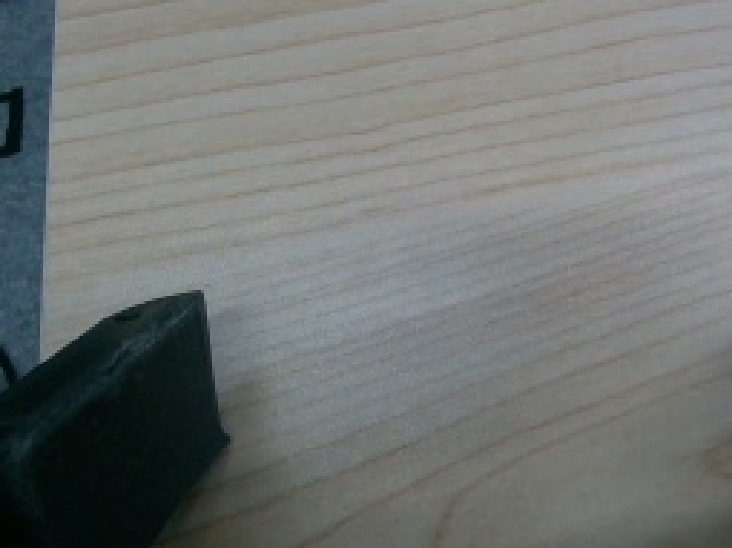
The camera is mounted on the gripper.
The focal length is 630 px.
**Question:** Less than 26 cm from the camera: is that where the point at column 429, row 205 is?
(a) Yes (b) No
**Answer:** a

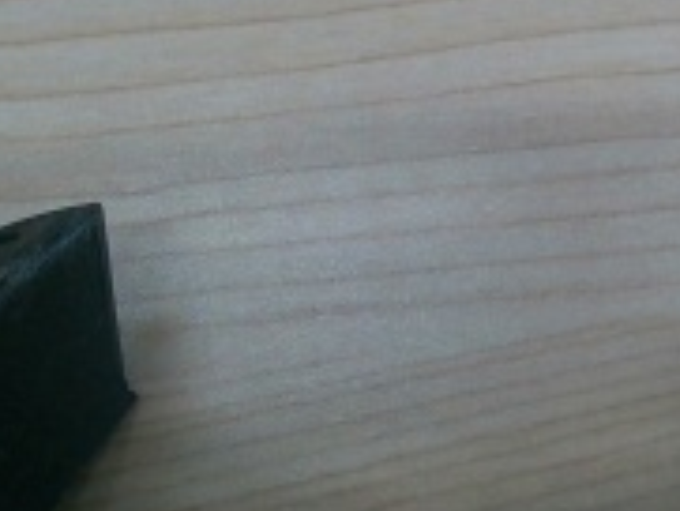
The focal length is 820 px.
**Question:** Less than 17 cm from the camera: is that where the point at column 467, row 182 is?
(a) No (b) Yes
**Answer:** b

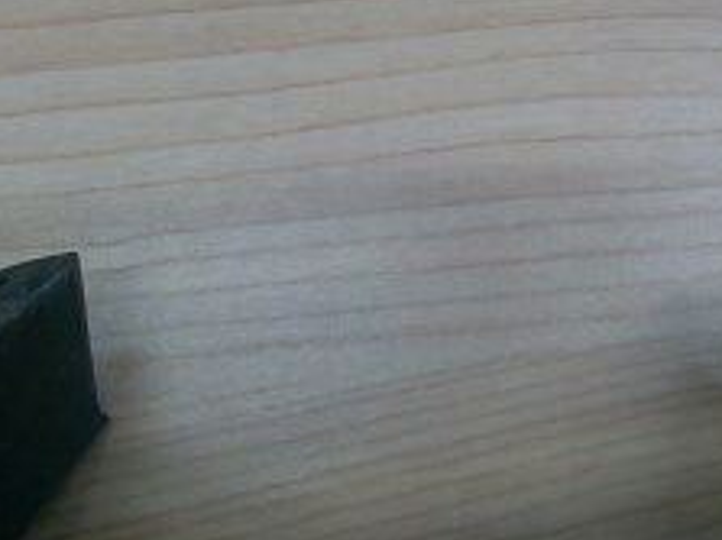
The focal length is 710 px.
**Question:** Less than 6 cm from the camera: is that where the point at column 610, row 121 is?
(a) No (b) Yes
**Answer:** a

